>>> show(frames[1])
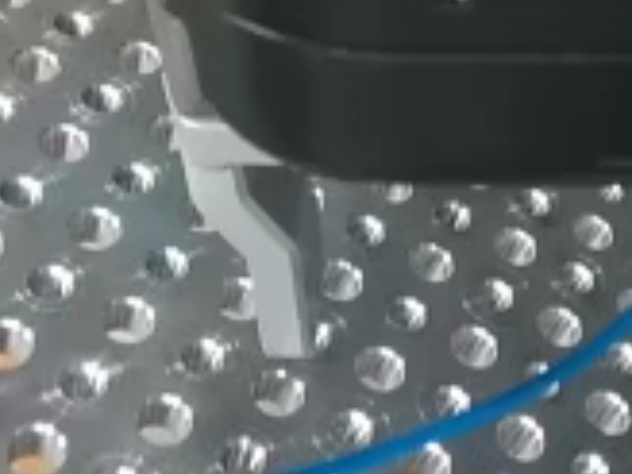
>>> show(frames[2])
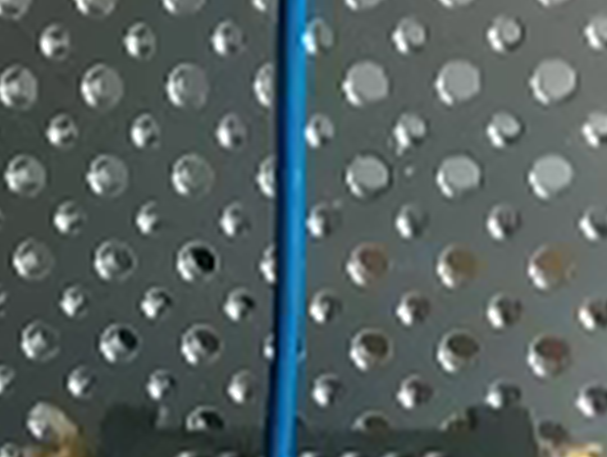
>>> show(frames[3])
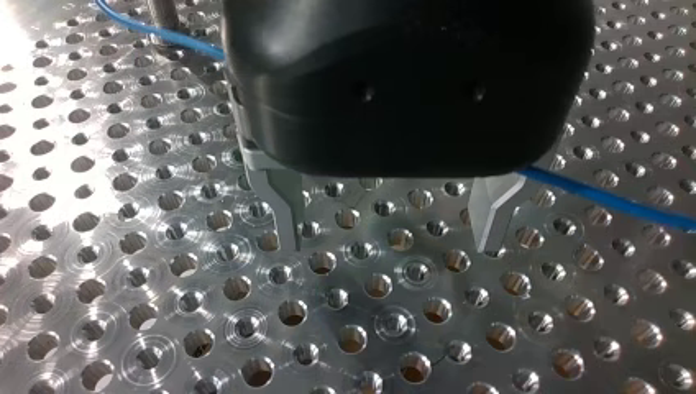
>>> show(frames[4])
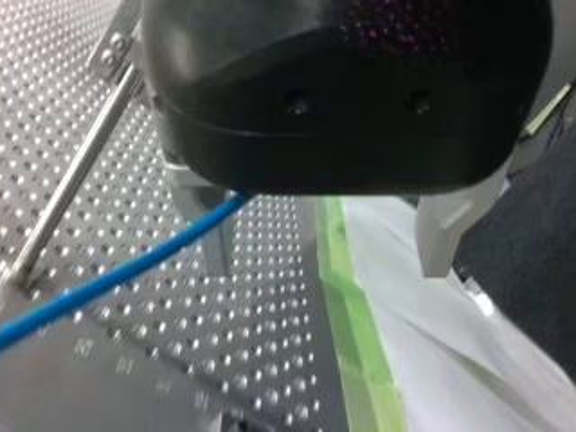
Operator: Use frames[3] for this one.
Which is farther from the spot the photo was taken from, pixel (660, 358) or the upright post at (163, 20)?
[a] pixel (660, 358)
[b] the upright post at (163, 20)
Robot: [b]
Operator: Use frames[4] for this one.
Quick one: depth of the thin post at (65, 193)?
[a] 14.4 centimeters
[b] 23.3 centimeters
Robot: [b]
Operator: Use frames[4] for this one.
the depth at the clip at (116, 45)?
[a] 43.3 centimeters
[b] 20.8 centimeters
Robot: [b]
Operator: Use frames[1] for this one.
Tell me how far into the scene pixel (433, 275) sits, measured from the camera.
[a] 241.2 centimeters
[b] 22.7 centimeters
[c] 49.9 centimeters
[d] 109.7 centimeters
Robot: [b]
